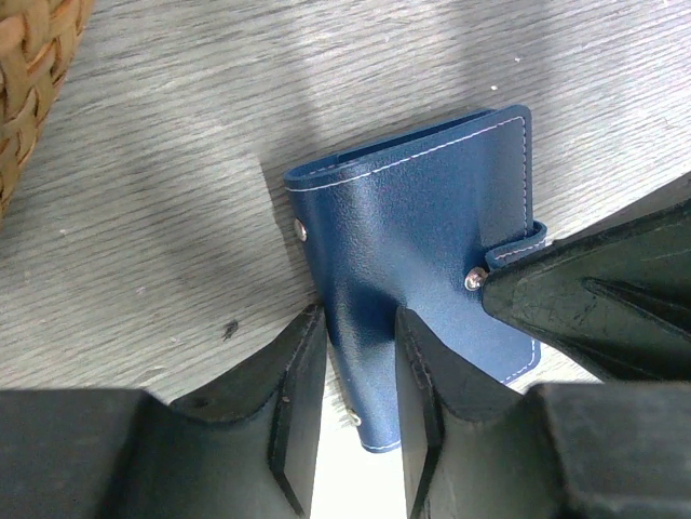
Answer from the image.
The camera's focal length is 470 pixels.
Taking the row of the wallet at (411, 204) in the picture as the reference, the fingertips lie below it.
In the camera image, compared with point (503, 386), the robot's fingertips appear higher.
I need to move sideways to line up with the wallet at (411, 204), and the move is 1.6 cm right.
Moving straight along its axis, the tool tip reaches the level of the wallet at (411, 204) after 1.7 cm.
